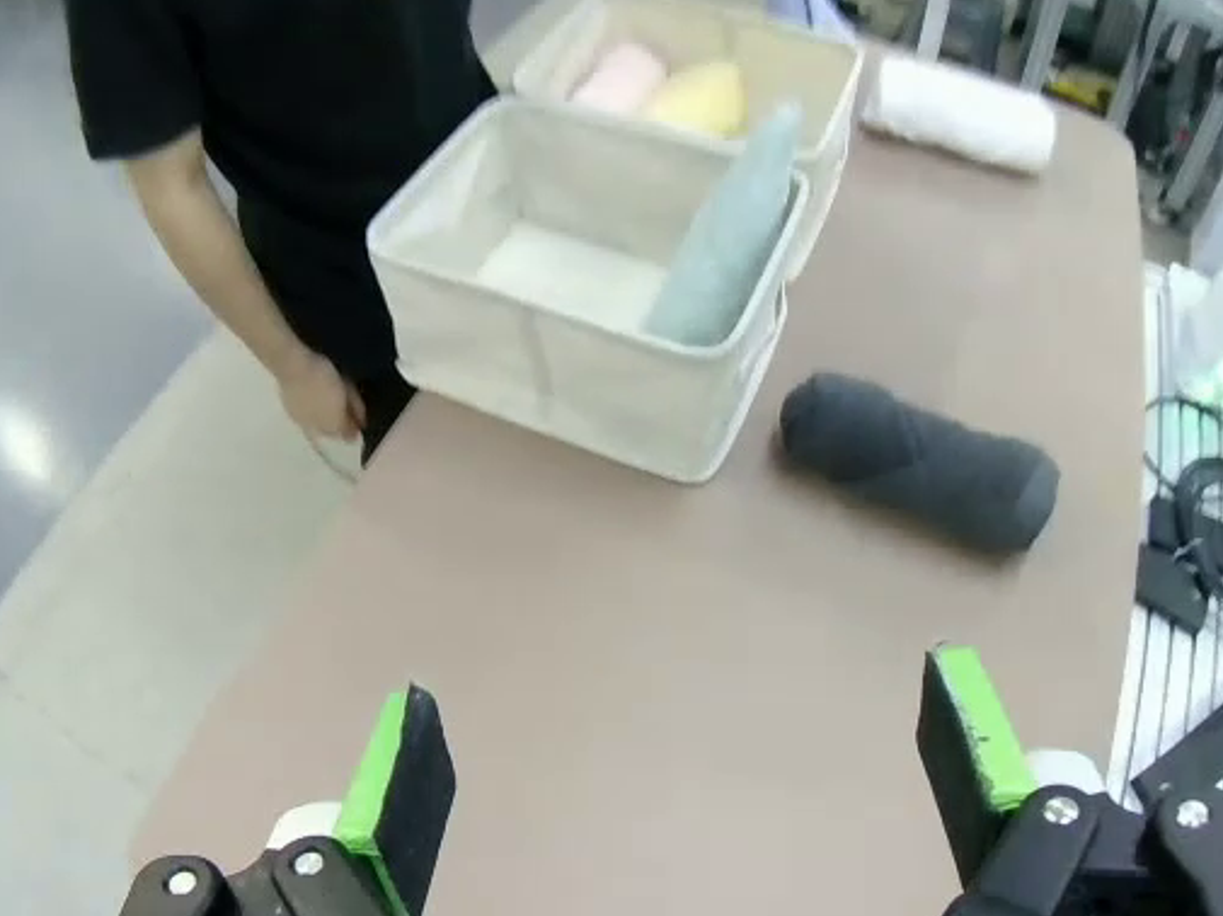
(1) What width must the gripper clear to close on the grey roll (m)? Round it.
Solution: Approx. 0.08 metres.
